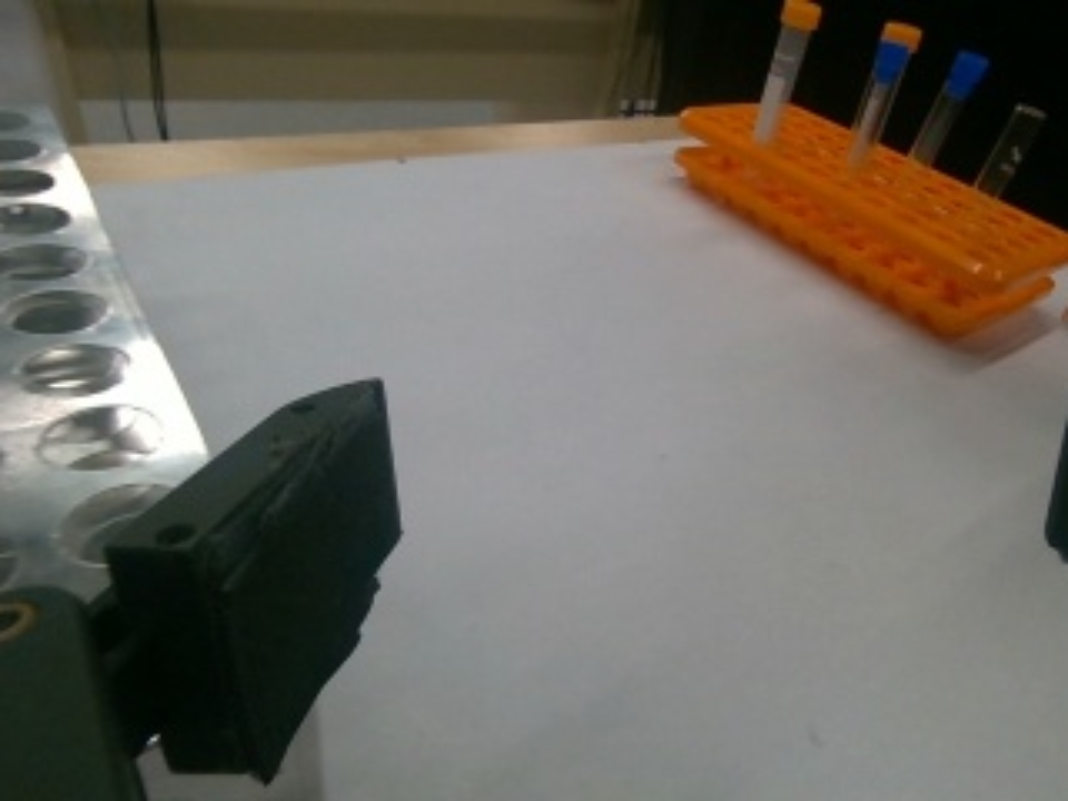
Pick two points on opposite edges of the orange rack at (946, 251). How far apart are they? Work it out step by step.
True size: about 24.5 cm
Edges: (681, 123), (1034, 300)
Size in pixels = sqrt((1034 - 681)^2 + (300 - 123)^2) = 395 px
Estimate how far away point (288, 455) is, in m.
0.074
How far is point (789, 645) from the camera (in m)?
0.218
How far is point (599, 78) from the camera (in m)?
1.867
